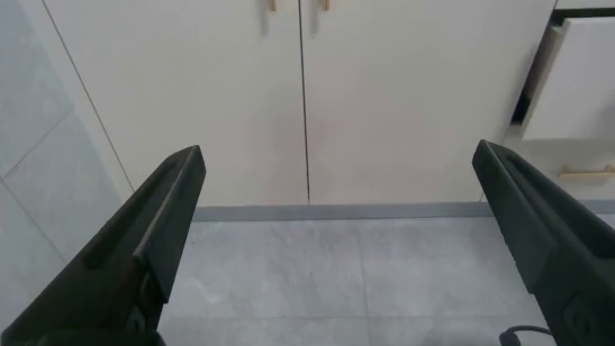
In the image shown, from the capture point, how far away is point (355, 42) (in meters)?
0.626

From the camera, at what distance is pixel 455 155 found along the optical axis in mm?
803

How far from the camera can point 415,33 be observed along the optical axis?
0.616 meters

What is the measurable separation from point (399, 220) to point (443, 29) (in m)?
0.547

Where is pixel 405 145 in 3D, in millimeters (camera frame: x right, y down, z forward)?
(212, -60, 785)

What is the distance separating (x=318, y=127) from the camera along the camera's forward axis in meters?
0.751

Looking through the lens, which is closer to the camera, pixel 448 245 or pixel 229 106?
pixel 229 106

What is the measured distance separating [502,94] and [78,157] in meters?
0.835

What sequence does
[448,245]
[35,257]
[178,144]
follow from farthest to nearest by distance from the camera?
[448,245], [178,144], [35,257]

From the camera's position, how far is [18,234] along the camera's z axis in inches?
22.11

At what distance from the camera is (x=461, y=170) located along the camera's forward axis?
835 millimetres

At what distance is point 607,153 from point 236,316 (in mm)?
929

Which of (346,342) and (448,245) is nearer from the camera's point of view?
(346,342)

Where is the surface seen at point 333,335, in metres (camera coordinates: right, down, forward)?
(0.056, 0.351, 0.784)

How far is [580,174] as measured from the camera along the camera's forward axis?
842 mm

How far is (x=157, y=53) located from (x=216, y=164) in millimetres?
265

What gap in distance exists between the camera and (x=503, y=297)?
32.80 inches

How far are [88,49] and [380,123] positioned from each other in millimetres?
552

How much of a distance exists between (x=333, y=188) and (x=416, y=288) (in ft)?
1.010

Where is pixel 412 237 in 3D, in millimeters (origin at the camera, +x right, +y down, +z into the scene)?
(279, 172, 964)

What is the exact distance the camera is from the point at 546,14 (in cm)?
59.4

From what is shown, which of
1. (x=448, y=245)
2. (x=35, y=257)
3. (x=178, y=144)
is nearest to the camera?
(x=35, y=257)
